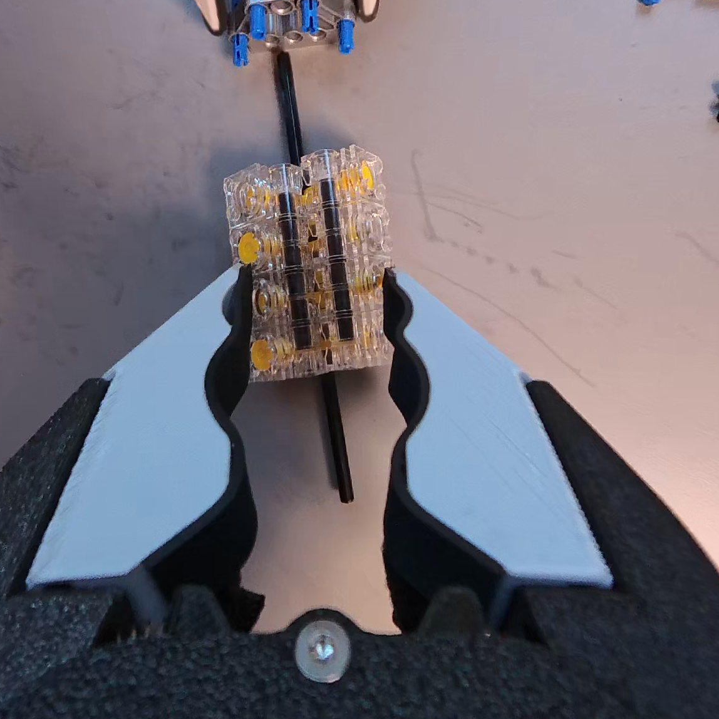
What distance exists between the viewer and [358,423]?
0.17m

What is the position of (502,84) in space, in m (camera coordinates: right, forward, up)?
(0.046, 0.163, 0.091)

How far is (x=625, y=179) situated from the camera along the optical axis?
16.2 cm

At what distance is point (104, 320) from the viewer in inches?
6.98

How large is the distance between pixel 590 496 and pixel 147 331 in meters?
0.15

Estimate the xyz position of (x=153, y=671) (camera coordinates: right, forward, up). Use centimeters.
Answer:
(-2.1, 5.1, -3.1)

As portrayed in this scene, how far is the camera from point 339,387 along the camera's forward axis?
17.2cm

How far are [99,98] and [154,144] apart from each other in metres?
0.03

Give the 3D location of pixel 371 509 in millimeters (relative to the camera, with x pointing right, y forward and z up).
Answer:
(3, 174, -49)

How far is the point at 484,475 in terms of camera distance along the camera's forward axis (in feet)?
0.26

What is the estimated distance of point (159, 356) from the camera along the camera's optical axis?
9.8 centimetres

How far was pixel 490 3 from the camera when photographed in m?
0.16

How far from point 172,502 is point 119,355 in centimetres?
12.5

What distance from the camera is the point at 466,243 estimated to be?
0.17 m

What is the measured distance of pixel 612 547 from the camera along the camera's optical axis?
71mm
